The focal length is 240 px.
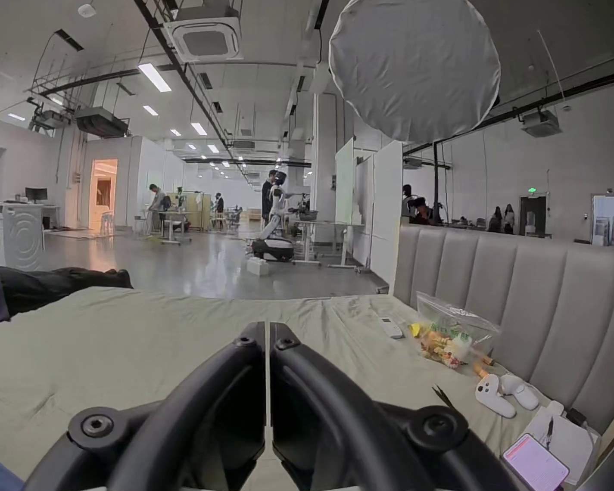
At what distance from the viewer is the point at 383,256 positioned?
10.275 feet

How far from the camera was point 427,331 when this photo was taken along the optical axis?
0.613 meters

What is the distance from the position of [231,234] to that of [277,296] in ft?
14.968

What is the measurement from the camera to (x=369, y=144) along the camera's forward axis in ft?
21.181

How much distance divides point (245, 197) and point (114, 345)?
692.2cm

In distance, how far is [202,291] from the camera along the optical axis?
96.81 inches

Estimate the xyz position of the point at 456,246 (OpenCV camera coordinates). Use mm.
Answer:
(517, 15, 755)

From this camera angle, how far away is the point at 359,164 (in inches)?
164.28

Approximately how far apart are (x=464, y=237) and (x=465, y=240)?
0.014 meters

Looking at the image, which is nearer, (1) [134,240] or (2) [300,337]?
(2) [300,337]

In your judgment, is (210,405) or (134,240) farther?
(134,240)

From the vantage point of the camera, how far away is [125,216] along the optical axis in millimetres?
5618

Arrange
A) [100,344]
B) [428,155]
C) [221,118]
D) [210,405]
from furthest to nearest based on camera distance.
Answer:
[428,155]
[221,118]
[100,344]
[210,405]

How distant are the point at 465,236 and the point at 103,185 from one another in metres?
8.388

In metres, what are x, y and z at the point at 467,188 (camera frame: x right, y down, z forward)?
(5.489, -1.743, 7.083)

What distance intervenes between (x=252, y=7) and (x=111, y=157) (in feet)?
18.870

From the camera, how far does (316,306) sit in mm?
1036

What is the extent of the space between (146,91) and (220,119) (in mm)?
2733

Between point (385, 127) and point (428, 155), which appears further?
point (428, 155)

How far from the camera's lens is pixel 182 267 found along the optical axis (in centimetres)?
332.2

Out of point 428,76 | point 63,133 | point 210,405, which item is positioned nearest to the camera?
point 210,405

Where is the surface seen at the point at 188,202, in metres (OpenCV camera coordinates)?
(-3.444, -1.230, 6.451)

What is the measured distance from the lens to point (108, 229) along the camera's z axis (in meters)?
4.990
